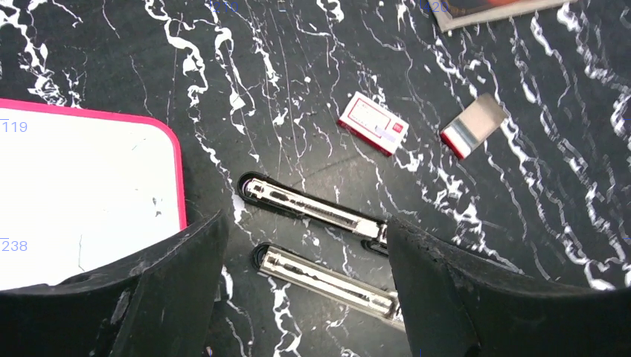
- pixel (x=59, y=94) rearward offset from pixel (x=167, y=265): 22.0 centimeters.
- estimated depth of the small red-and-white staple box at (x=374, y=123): 34.0 centimeters.
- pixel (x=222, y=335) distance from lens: 29.6 centimeters.
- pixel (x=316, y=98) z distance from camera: 34.7 centimeters.
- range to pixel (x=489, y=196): 35.8 centimeters.
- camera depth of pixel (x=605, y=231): 37.3 centimeters.
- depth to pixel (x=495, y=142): 37.0 centimeters.
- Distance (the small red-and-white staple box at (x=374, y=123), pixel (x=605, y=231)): 30.5 centimeters.
